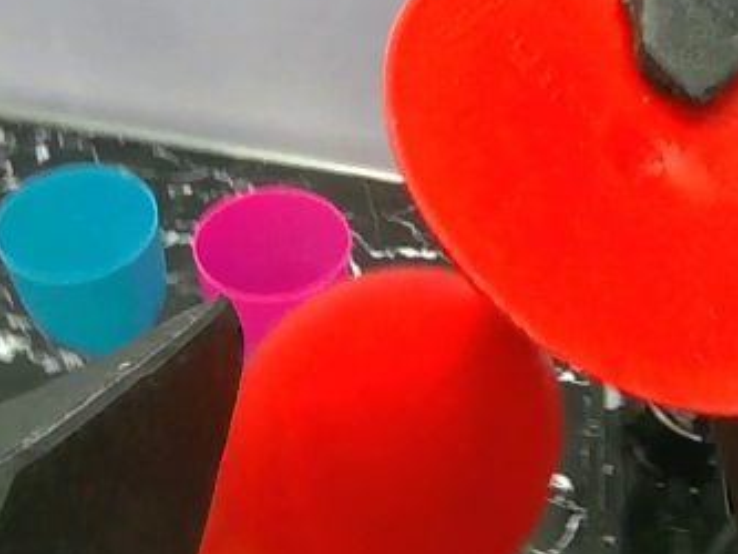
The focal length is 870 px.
distance camera the blue cup located at [85, 253]
Report lengths in centimetres. -> Approx. 53.1 centimeters.
What's the camera's distance to the spot at [530, 224], in centimetres? -> Approx. 9.5 centimeters.
What's the depth to the magenta cup located at [273, 253], in centimetres? -> Approx. 51.0 centimeters.
How far back is the spot at [406, 388] relative to the spot at [517, 69], as seen by the camera, in centimetres? -> Approx. 5.2 centimeters.
Which object has the greater depth, the spot at [236, 355] or the spot at [626, 43]? -> The spot at [236, 355].
How far is the spot at [91, 209] from where the picture was taken, in centimetres? -> Approx. 51.7 centimeters.
What's the distance to the spot at [506, 87] from the camera position, in centimetres? -> Approx. 10.4 centimeters.
